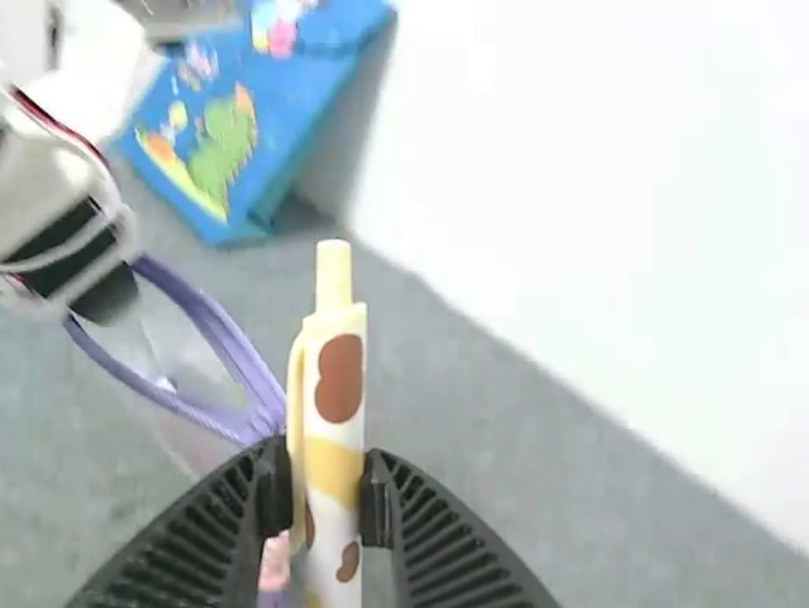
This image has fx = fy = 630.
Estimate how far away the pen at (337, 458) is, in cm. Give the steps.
Actual size ≈ 1.3 cm
Edge pixels: (292, 458), (362, 458)
Apparent size = 362 − 292 = 70 px
Distance = focal length × actual size ÷ apparent size = 630 × 1.3 ÷ 70 = 11.7 cm
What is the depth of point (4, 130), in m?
0.187
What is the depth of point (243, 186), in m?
0.591
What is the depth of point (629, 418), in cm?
54.9
